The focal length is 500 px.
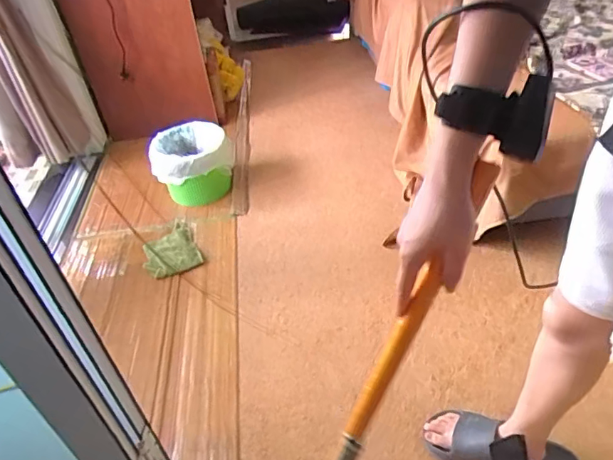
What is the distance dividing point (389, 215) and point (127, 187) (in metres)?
0.964

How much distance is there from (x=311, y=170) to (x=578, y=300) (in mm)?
1353

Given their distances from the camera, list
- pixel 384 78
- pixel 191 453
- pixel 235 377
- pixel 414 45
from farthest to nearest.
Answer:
1. pixel 384 78
2. pixel 414 45
3. pixel 235 377
4. pixel 191 453

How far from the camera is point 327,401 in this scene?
113.9 cm

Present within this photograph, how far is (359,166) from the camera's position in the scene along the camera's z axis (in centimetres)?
191.0

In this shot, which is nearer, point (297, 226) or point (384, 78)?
point (297, 226)

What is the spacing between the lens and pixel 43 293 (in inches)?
26.69

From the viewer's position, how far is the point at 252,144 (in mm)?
2042

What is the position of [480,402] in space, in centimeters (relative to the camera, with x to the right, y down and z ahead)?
(40.0, 39.6, 114.0)

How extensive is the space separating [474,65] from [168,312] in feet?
3.874

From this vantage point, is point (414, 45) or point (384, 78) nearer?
point (414, 45)

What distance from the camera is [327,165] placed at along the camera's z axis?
6.354ft

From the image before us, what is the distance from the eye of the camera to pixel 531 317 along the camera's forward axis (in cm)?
130.3

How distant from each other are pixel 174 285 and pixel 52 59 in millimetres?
1009

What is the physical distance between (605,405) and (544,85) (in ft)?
3.269

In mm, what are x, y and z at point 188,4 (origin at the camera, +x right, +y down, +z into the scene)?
(-445, -847, 1864)

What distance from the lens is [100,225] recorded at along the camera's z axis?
170.8cm

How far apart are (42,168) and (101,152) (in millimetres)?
236

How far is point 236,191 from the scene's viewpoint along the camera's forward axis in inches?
71.50

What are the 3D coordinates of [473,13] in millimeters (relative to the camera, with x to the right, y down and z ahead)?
(137, -177, 406)

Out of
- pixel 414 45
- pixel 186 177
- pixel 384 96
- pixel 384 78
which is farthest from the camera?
pixel 384 96

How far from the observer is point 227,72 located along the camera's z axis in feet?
7.626

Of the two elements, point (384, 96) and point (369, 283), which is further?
point (384, 96)
